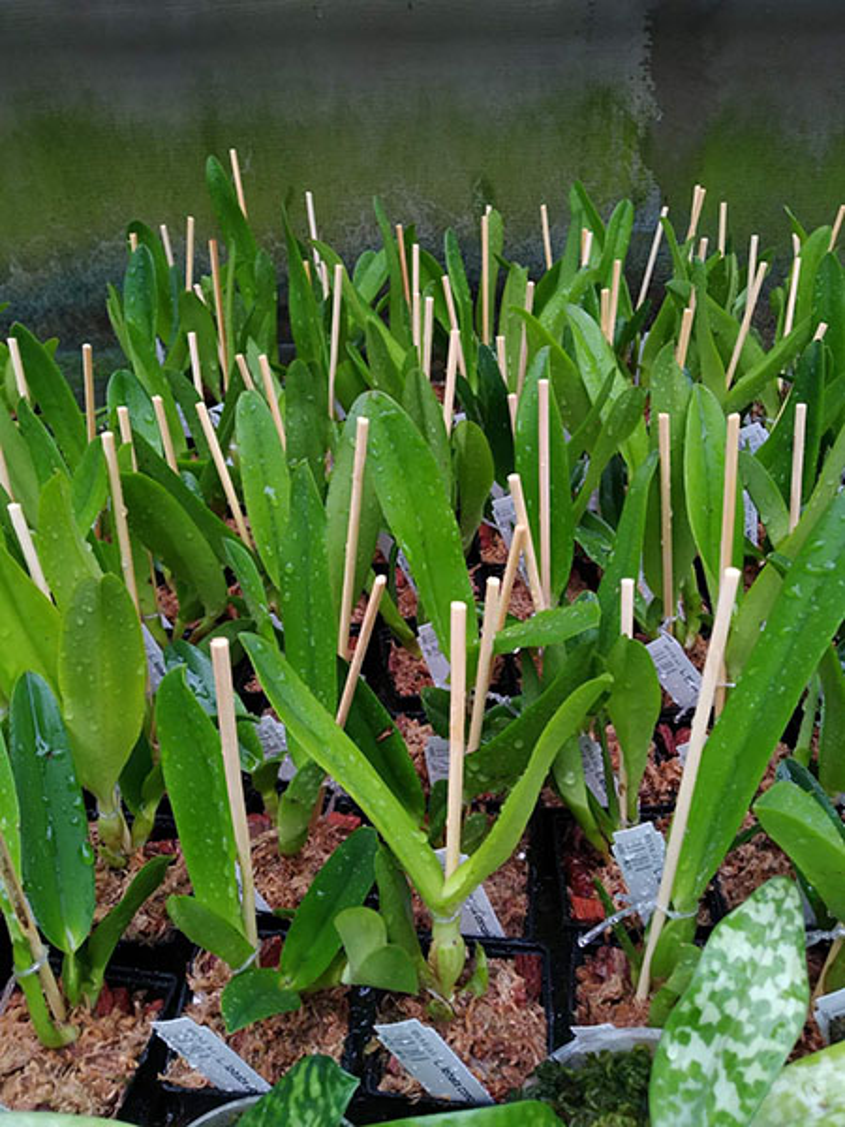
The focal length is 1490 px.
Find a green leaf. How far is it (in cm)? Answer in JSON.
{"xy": [51, 818], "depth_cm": 64.0}
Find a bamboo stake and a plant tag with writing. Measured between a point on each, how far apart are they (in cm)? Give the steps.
Bamboo stake: at (690, 767), depth ≈ 58.2 cm
Plant tag with writing: at (432, 1062), depth ≈ 61.4 cm
Offset across the image ≈ 16.1 cm
Depth offset = 61.4 − 58.2 = 3.2 cm
Total distance = √(offset across the image² + depth offset²) = √(16.1² + 3.2²) = 16.4 cm
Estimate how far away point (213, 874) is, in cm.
62.0
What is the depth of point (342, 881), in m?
0.638
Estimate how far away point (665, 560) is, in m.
0.807
